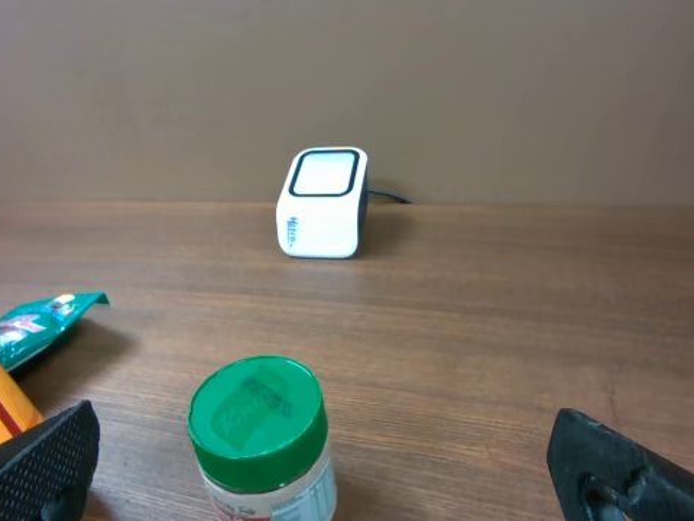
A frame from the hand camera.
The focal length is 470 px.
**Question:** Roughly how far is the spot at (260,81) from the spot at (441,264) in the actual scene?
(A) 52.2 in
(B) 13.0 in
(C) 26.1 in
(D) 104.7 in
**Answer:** (B)

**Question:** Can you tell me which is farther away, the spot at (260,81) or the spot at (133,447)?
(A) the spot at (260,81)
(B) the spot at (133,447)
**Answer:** (A)

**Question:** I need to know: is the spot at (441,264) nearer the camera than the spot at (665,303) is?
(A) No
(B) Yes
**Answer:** (A)

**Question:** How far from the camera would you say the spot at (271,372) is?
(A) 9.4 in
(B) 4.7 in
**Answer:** (A)

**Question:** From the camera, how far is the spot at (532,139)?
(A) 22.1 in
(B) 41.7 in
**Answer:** (A)

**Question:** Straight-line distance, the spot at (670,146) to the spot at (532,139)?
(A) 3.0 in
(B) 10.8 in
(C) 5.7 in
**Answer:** (C)

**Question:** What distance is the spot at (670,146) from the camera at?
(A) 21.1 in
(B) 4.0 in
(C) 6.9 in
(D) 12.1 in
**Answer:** (A)

